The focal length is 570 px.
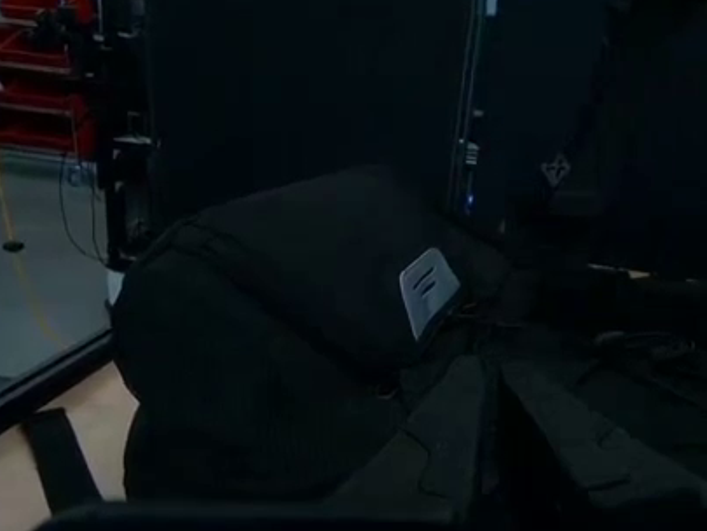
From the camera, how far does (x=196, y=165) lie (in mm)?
1463

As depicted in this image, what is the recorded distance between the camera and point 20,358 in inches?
90.60

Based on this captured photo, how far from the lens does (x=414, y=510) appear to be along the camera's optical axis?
0.034 m

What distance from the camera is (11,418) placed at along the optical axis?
0.413 metres

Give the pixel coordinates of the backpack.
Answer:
(281,348)

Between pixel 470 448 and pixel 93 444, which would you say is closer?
pixel 470 448

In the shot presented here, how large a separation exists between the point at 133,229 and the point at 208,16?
1648mm

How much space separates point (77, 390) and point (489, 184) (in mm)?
1138

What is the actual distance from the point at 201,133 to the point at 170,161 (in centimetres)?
11.5

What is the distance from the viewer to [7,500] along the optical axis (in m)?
0.347

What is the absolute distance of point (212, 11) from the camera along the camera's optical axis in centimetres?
136.1

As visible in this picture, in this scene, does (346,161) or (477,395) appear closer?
(477,395)

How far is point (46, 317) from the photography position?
260.1 cm

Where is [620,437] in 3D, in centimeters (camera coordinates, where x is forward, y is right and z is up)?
(6.5, 3.3, -2.1)

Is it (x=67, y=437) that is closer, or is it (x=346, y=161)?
(x=67, y=437)

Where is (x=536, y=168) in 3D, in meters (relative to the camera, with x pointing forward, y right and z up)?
(0.700, 0.233, 0.123)

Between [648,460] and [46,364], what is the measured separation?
477 mm

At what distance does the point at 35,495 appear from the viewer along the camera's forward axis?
1.157ft
